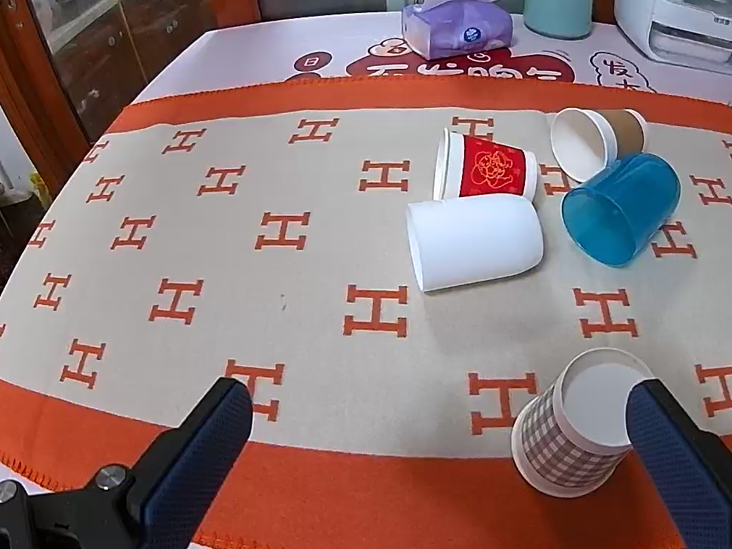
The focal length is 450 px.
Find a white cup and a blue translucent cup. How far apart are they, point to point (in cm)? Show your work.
White cup: pixel (478, 238), depth ≈ 30.3 cm
Blue translucent cup: pixel (618, 208), depth ≈ 30.6 cm
Offset across the image ≈ 10.8 cm
Depth offset = 30.6 − 30.3 = 0.3 cm
Distance = √(offset across the image² + depth offset²) = √(10.8² + 0.3²) = 10.8 cm
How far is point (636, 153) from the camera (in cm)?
36.2
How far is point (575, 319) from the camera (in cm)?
31.8
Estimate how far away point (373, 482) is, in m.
0.25
